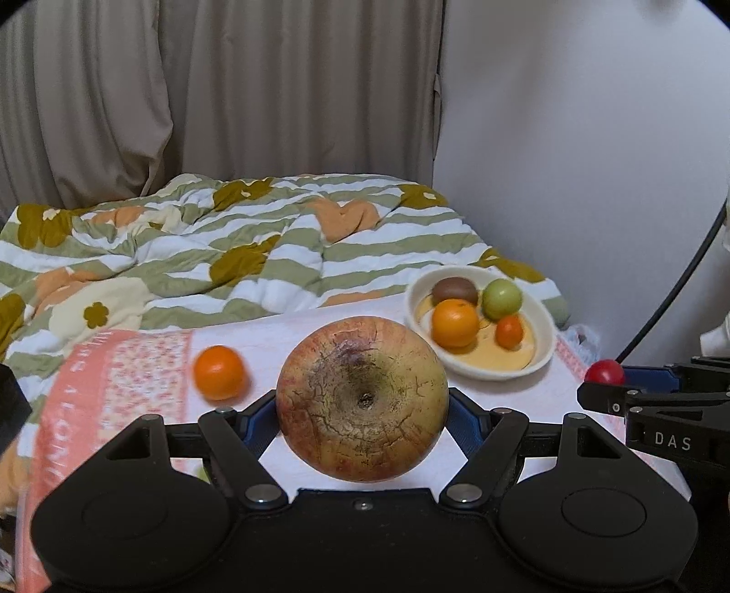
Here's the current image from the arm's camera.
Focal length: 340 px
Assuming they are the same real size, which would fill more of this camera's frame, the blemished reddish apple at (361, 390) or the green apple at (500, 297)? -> The blemished reddish apple
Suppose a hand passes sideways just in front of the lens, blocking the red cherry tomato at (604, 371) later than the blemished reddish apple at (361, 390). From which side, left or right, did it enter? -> Left
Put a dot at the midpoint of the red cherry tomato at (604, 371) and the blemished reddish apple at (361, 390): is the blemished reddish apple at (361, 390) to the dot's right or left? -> Left
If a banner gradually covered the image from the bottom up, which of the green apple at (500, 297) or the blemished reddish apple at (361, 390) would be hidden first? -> The blemished reddish apple
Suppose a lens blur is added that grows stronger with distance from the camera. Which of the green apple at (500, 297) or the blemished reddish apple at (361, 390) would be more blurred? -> The green apple
